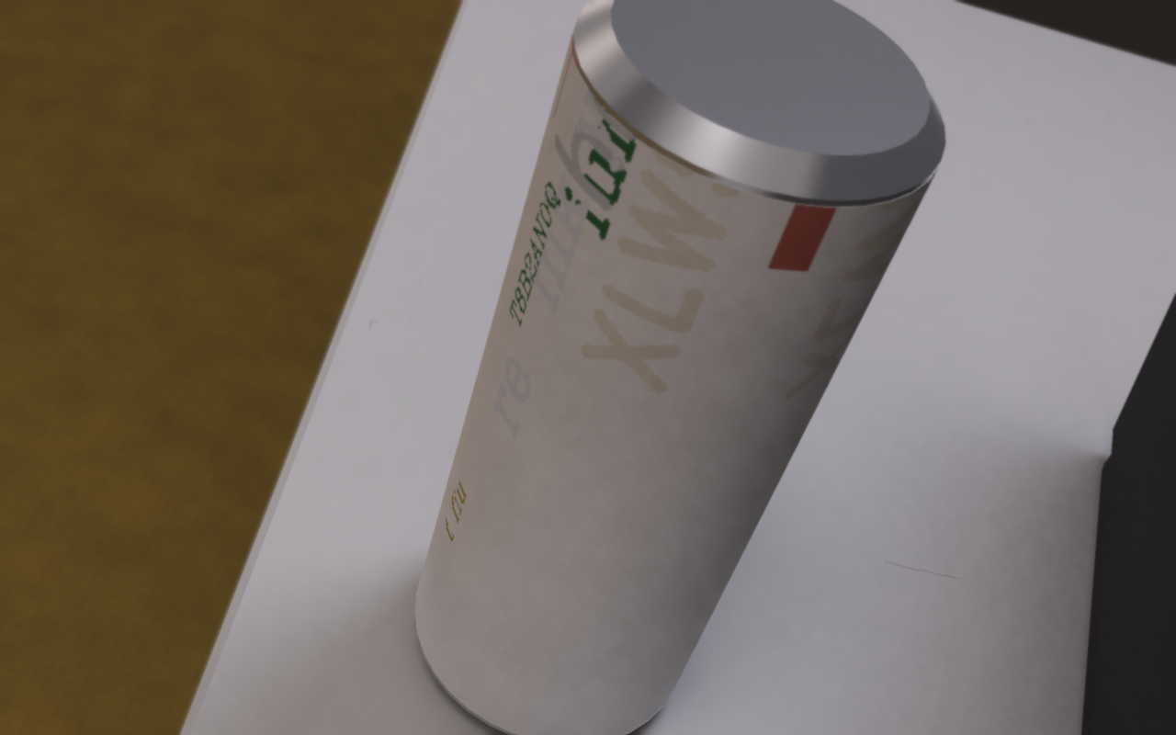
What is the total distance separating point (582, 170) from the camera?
192 mm

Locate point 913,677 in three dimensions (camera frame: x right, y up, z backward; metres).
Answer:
(0.067, -0.064, -0.301)

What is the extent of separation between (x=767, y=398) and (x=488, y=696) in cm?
8.6

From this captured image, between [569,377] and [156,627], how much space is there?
1.116 metres

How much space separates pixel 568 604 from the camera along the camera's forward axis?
0.773 ft

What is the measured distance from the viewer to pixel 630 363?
201mm

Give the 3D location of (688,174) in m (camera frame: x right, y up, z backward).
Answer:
(0.012, 0.024, -0.180)

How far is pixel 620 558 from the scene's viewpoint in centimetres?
22.7

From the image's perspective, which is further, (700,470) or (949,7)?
(949,7)

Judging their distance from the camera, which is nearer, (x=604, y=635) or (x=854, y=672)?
(x=604, y=635)

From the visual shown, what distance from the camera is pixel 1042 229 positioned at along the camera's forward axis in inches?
17.33

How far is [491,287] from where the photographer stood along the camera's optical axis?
357 mm

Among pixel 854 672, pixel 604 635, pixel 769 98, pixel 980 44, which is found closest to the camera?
pixel 769 98

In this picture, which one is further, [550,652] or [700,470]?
[550,652]

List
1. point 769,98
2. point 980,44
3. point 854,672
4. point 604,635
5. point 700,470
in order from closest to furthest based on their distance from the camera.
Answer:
point 769,98 → point 700,470 → point 604,635 → point 854,672 → point 980,44

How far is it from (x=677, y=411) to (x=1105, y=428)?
0.693 ft

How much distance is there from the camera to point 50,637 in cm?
120.8

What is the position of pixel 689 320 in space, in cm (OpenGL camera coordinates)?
(1.4, 0.6, -19.4)

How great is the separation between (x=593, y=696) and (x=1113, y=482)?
155 millimetres

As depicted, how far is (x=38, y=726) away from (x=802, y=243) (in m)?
1.110

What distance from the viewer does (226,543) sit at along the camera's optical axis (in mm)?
1321

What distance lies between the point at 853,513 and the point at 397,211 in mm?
136

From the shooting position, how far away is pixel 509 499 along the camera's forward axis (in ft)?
0.752
